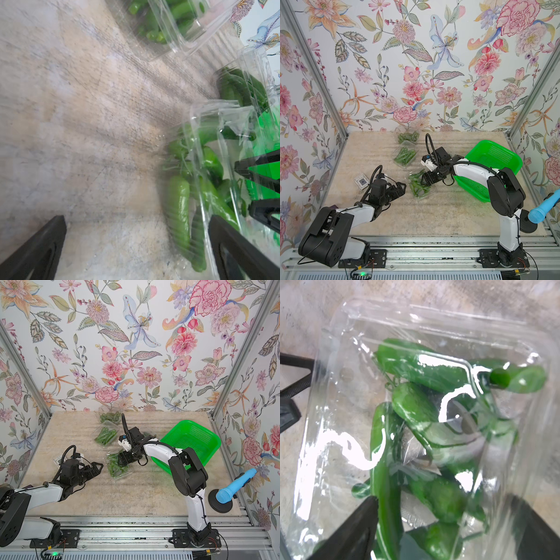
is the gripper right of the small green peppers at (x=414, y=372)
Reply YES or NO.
YES
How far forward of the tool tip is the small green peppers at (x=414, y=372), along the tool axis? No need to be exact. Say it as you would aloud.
five centimetres
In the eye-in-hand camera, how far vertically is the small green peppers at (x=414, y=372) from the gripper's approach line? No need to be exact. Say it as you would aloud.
up five centimetres
